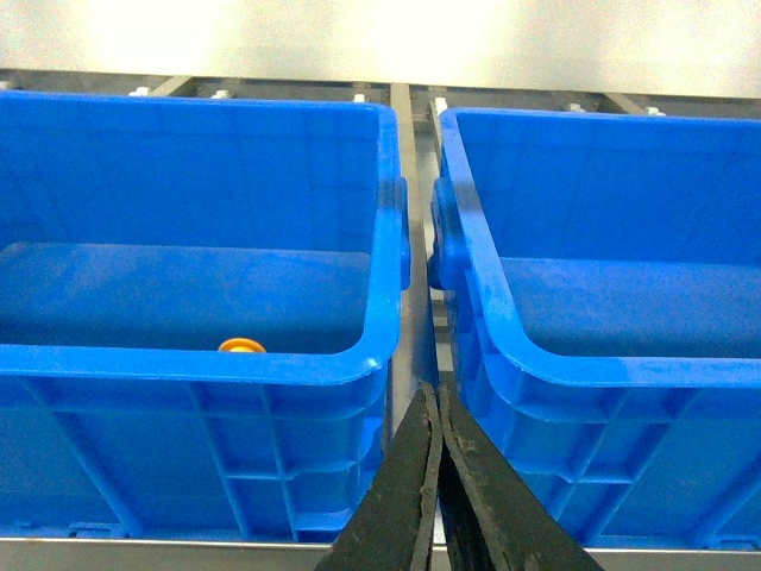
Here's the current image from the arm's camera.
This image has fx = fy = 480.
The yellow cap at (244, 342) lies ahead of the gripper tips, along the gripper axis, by 0.226 m.
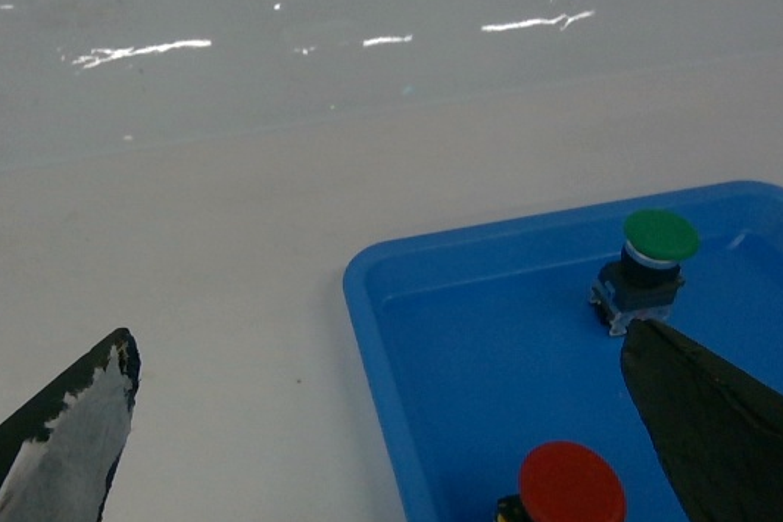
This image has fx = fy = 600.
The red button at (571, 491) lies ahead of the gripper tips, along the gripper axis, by 0.062 m.
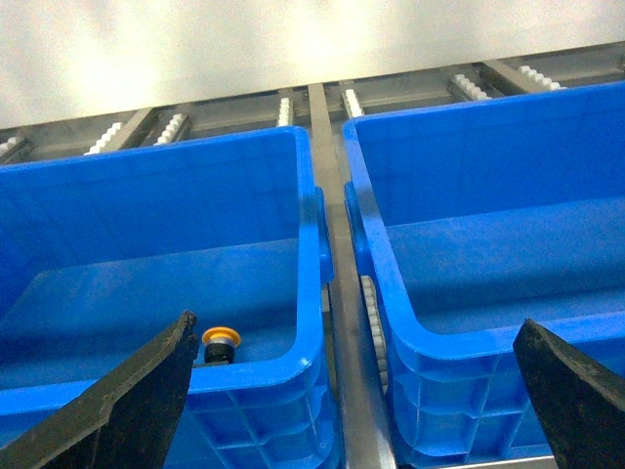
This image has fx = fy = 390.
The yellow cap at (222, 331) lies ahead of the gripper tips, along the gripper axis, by 0.222 m.
